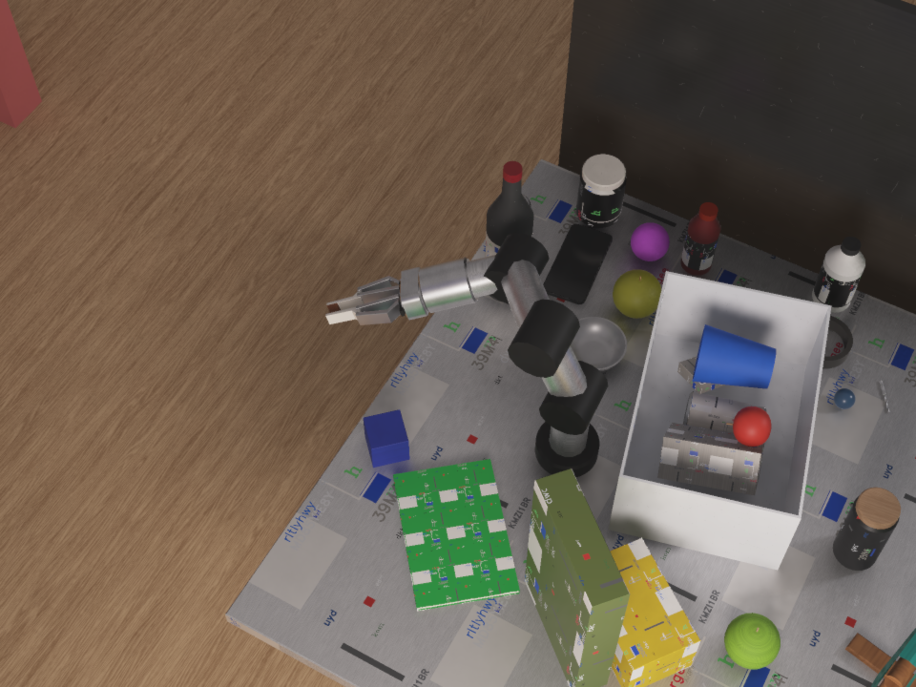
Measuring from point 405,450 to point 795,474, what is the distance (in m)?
0.596

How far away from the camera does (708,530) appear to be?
2.058m

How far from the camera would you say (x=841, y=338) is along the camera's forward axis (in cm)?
233.9

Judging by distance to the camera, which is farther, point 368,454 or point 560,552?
point 368,454

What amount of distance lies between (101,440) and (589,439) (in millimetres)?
1248

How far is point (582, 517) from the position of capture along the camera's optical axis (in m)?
1.800

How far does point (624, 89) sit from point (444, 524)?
2.834 ft

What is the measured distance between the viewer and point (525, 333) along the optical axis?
6.431 ft

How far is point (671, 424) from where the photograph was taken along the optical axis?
218.3cm

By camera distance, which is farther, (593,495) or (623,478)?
(593,495)

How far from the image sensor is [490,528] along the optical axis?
2129 millimetres

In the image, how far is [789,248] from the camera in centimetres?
257.2

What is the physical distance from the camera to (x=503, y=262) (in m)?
2.128

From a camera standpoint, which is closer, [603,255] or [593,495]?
[593,495]

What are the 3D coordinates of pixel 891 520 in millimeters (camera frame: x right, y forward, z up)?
(614, 1981, -251)

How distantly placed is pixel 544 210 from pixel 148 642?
114.1 cm

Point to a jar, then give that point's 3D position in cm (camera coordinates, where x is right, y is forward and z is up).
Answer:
[601,191], at (24.5, 238.6, 26.0)

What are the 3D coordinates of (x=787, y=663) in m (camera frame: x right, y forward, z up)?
(0.477, 2.022, -0.463)
